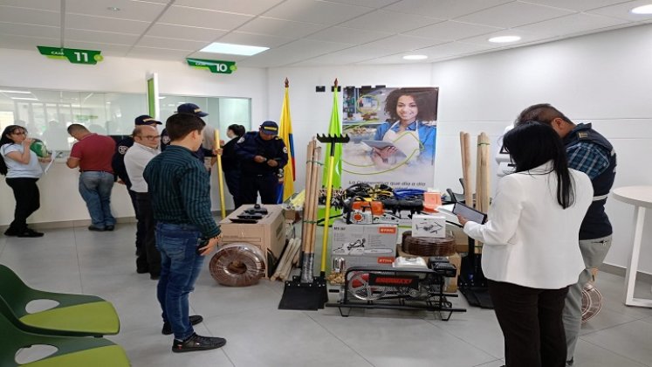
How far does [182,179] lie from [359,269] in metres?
1.54

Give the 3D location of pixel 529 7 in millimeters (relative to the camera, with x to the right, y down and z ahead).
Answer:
(1750, -1514, 3520)

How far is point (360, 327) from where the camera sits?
3.16 meters

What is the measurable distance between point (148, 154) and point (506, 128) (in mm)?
4325

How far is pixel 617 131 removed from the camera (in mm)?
4352

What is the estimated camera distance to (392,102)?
19.5ft

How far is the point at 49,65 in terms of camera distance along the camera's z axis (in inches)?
227

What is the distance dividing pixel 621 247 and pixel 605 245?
2636 mm

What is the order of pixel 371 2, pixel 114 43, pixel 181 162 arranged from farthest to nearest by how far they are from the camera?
pixel 114 43 → pixel 371 2 → pixel 181 162

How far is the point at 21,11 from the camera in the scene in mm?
3738

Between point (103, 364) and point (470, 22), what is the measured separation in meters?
4.09

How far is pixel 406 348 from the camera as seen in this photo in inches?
112

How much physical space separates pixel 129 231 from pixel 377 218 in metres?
4.00

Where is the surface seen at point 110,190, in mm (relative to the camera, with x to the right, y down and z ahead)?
(-3206, 110, 6082)

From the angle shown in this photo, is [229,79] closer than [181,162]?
No

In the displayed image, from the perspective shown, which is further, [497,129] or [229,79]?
[229,79]

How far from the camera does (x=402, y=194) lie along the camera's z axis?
5.15 metres

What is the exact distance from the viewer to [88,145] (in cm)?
568

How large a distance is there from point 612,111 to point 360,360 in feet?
12.6

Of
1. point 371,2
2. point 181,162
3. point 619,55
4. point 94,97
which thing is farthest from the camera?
point 94,97

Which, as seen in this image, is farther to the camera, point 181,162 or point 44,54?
point 44,54

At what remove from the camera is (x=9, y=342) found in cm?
172

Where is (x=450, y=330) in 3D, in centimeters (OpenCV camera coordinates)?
(95, 112, 312)
